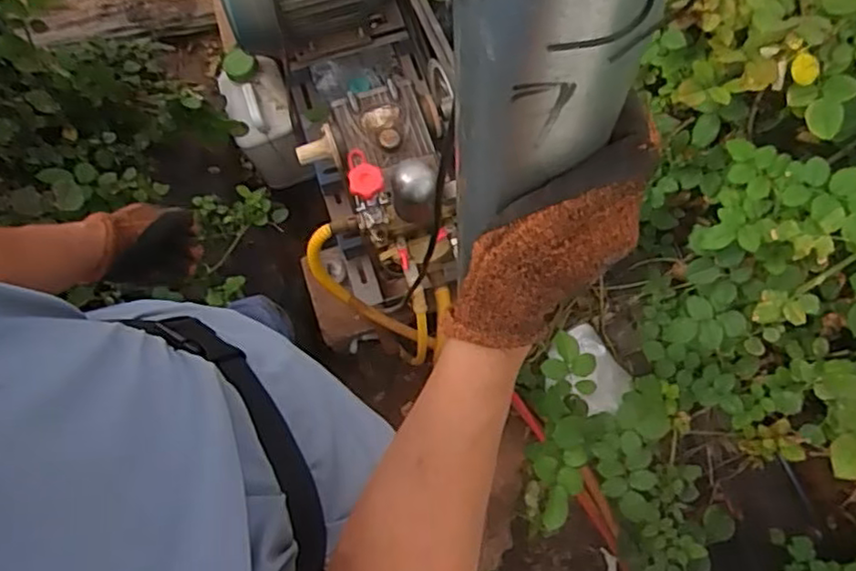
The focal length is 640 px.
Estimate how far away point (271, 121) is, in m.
1.36
